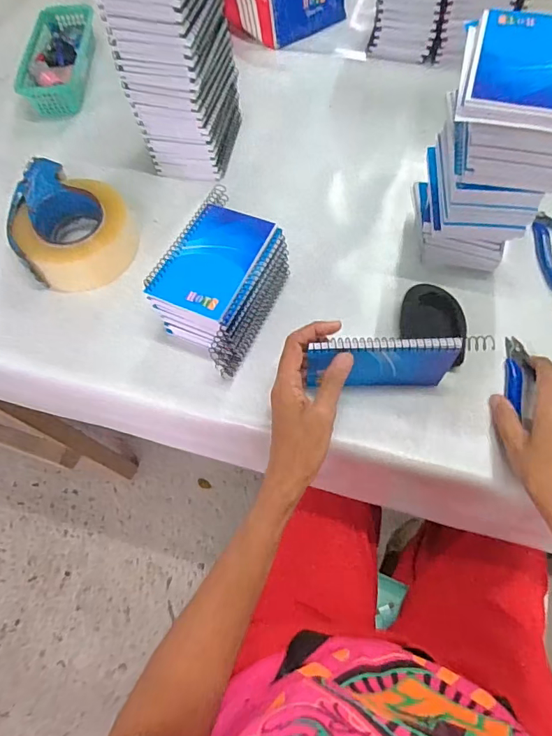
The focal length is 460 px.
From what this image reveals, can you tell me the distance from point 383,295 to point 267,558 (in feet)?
0.996

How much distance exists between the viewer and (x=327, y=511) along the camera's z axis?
23.53 inches

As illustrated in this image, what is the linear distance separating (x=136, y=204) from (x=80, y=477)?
2.755ft

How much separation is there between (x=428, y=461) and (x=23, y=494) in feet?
3.582

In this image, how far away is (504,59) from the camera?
1.229 feet

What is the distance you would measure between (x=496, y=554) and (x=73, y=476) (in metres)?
0.999

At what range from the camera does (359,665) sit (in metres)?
0.367

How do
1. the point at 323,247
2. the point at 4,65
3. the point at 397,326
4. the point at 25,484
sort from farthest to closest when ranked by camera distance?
1. the point at 25,484
2. the point at 4,65
3. the point at 323,247
4. the point at 397,326

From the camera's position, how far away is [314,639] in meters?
0.450

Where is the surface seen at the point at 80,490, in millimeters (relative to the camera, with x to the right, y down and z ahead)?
(-499, 312, 1168)

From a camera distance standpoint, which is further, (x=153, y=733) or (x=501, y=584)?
(x=501, y=584)

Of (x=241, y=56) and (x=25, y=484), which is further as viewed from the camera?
(x=25, y=484)

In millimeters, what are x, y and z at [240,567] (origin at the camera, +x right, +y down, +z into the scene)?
(-28, 156, 359)

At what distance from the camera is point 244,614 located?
354 millimetres

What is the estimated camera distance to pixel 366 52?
691 millimetres

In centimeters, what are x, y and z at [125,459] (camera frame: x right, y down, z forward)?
(-38.7, 23.6, 118.0)

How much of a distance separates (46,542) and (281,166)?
3.365ft

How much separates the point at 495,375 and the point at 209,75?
17.54 inches

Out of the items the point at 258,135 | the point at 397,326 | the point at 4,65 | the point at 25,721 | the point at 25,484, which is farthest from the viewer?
the point at 25,484

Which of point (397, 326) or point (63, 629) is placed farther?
point (63, 629)

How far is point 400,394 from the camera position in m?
0.450

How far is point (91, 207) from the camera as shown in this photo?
0.552 meters

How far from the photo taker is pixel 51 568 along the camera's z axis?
3.588 feet
